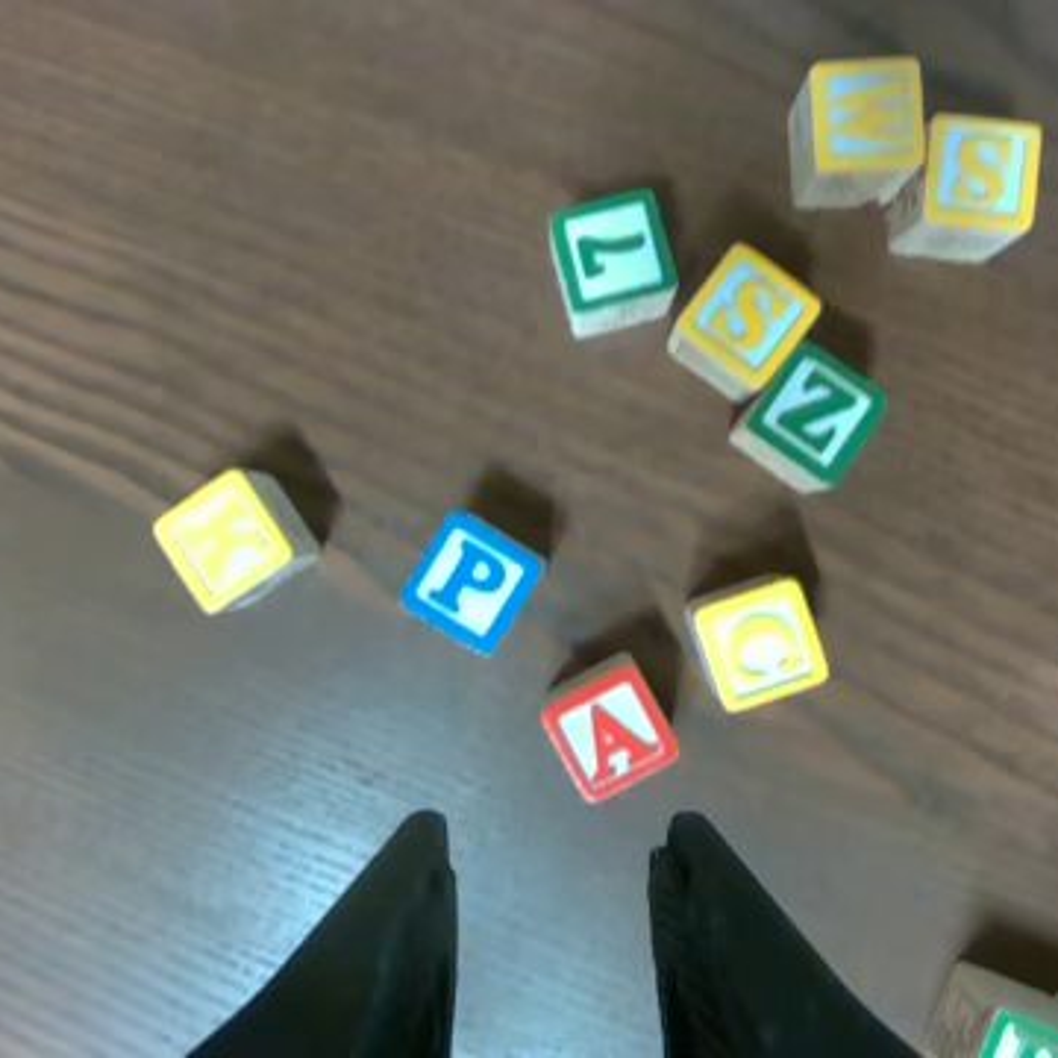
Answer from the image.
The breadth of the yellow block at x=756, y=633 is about 3.1 cm.
